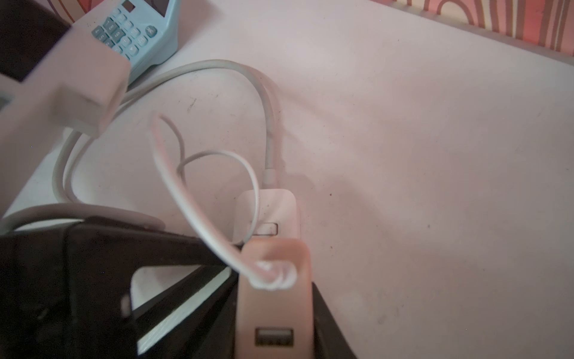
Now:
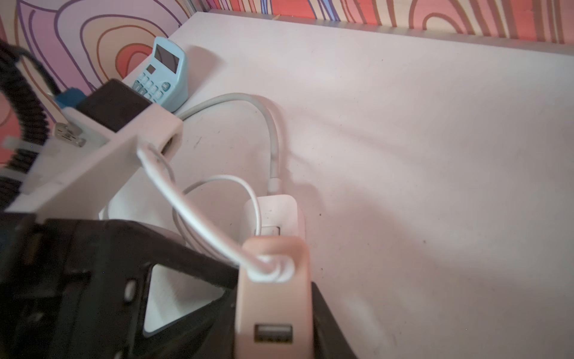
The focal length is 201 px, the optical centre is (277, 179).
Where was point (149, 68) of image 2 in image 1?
[126, 4]
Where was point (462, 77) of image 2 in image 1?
[473, 71]
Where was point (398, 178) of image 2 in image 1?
[407, 164]
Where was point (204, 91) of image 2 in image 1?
[196, 45]
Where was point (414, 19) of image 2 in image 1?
[430, 1]
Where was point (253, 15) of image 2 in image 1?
out of view
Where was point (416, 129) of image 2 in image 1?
[426, 118]
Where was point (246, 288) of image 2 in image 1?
moved
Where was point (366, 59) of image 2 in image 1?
[381, 37]
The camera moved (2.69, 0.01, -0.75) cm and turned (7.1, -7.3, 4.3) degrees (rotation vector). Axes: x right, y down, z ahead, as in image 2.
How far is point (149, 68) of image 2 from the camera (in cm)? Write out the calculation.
In image 1: (126, 4)
Lens distortion: small, but non-square pixels can throw off triangulation
Depth ~ 29.9 cm
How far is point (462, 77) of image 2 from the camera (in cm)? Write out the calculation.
In image 1: (473, 71)
Lens distortion: small, but non-square pixels can throw off triangulation
Depth ~ 16.2 cm
